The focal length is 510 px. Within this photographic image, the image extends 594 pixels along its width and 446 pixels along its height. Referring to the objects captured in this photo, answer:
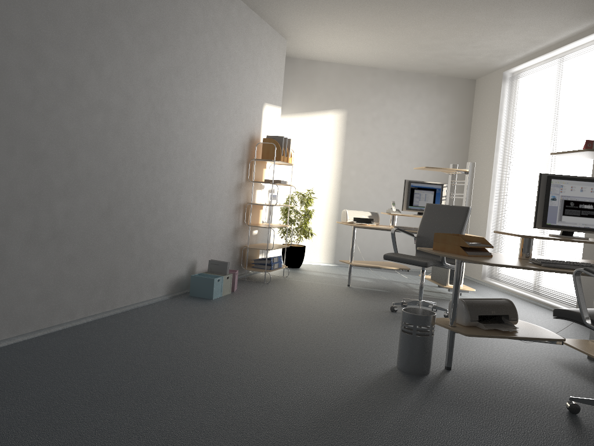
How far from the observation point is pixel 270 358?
3192 millimetres

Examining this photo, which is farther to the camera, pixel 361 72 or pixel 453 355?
pixel 361 72

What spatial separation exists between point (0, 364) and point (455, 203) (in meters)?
6.67

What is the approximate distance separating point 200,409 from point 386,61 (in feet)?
19.8

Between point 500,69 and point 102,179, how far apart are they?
18.8ft

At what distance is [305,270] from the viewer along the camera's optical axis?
6.97 metres

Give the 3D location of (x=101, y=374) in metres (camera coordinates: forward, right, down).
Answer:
(2.70, -1.02, 0.80)

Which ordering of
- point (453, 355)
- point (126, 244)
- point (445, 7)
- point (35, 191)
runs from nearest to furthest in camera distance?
point (35, 191), point (453, 355), point (126, 244), point (445, 7)

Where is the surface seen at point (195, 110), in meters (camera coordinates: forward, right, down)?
(4.75, -0.94, -1.04)

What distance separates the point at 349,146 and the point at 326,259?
173cm

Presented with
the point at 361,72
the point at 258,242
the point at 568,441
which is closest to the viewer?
the point at 568,441

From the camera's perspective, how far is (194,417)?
2297 millimetres

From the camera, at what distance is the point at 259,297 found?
5005mm

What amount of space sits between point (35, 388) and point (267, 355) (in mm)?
1327

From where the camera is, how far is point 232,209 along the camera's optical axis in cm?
567

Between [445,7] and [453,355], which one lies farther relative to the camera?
[445,7]

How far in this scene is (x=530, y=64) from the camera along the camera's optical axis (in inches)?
260

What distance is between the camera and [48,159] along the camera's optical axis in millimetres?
3213

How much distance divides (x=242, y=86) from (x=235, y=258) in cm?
190

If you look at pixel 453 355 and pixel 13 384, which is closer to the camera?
pixel 13 384

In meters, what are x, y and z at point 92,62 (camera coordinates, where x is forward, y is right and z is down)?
(3.48, -1.38, -1.09)

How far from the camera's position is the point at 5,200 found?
9.68 feet

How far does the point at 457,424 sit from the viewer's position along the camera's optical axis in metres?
2.46
